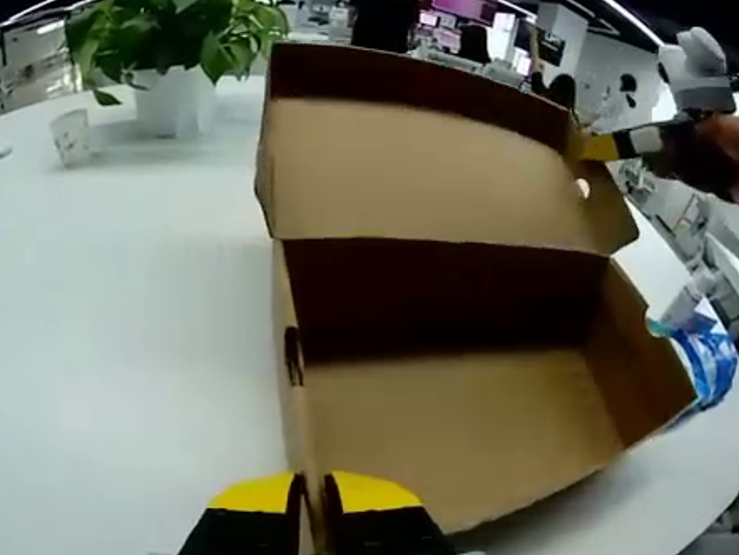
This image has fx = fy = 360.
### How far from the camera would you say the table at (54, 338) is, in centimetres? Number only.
19.0

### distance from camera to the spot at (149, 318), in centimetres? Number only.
22.7

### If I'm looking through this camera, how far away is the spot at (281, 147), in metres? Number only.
0.216

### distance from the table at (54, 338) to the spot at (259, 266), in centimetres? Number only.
18.8

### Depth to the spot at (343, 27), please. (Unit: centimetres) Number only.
237.1

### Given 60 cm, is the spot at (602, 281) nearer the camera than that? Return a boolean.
true

